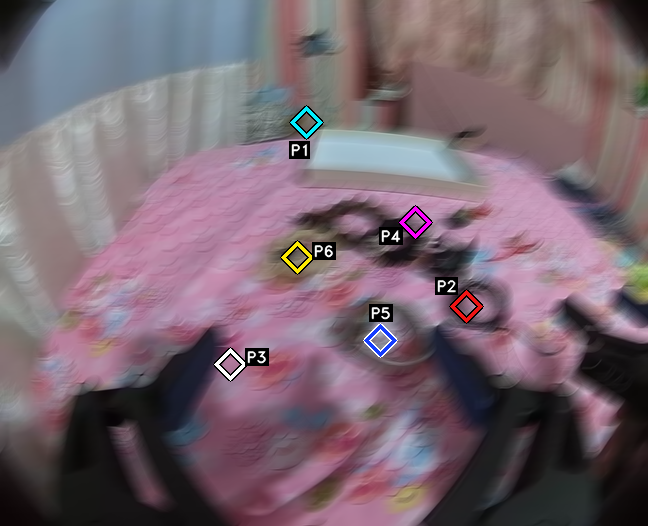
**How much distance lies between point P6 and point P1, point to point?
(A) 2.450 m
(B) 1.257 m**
(B)

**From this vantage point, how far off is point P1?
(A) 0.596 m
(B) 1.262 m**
(B)

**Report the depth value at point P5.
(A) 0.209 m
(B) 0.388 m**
(A)

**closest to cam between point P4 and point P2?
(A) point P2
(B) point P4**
(A)

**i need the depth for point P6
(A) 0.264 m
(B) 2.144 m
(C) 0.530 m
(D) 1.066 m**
(A)

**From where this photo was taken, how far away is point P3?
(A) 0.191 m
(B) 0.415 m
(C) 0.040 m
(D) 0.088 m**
(A)

